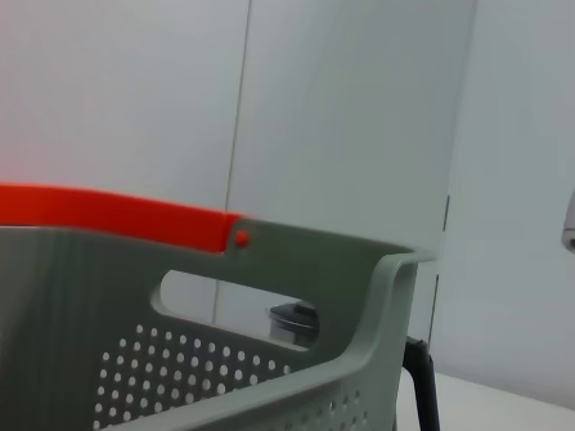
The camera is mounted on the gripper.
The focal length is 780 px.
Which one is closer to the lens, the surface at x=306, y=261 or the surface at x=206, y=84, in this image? The surface at x=306, y=261.
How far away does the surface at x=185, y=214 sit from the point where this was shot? 44.6 cm.
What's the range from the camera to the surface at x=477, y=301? 94.2 cm.
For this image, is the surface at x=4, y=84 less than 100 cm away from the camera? Yes.
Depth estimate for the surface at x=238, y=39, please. 61.5 cm.
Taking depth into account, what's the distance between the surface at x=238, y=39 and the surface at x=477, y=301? 48.8 cm.
